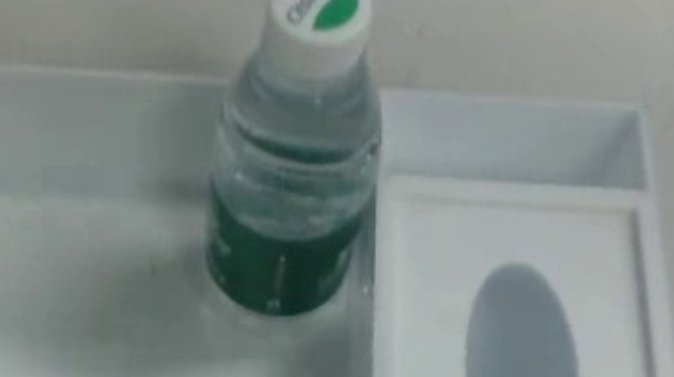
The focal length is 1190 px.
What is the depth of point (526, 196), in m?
0.472
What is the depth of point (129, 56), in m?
0.592
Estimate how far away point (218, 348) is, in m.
0.517
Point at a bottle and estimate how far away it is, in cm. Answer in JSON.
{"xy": [297, 135], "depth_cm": 41.2}
